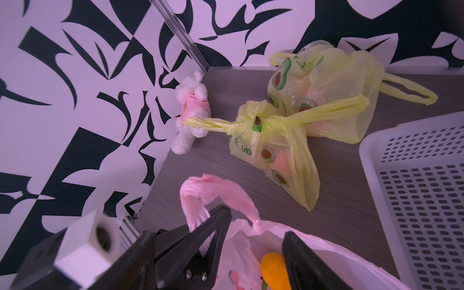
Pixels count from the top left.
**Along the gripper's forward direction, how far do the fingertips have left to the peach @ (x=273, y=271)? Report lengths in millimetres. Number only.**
119

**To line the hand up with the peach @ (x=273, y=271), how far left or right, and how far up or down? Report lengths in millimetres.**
right 96, down 255

